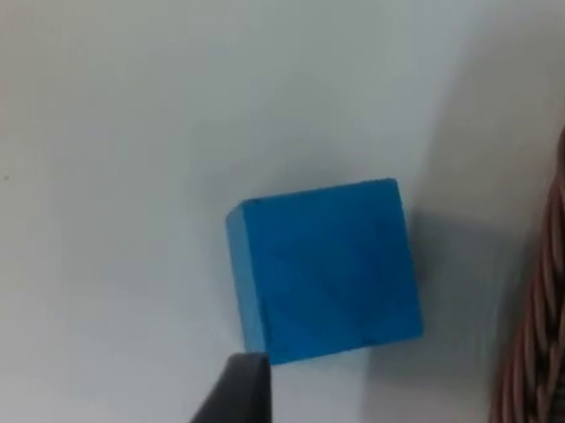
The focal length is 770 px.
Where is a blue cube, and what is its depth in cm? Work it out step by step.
Location: (324, 271)
Edge pixels: (309, 190), (336, 353)
Apparent size = sqrt((336 - 309)^2 + (353 - 190)^2) = 165 px
Real size ≈ 4.8 cm
Distance = focal length * real size / apparent size = 770 * 4.8 / 165 = 22.4 cm
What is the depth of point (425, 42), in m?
0.299
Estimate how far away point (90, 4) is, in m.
0.278
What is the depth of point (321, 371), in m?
0.274
